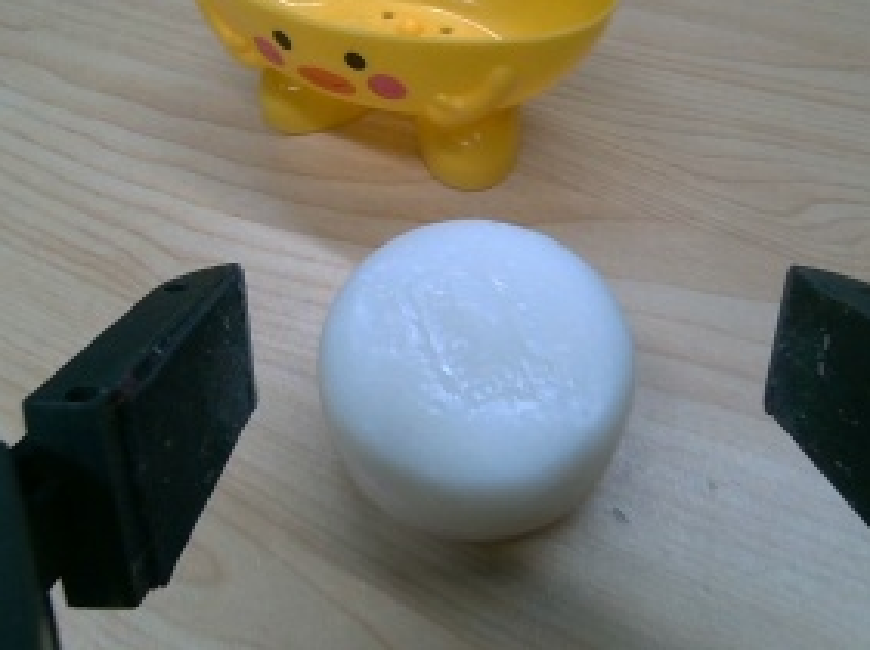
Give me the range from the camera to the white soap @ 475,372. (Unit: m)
0.127 metres.
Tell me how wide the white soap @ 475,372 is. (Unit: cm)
I'd say 6.0 centimetres.
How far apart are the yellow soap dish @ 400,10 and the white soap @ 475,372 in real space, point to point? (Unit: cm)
It comes to 13.7 centimetres.
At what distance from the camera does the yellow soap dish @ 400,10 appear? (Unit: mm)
214 millimetres, roughly.
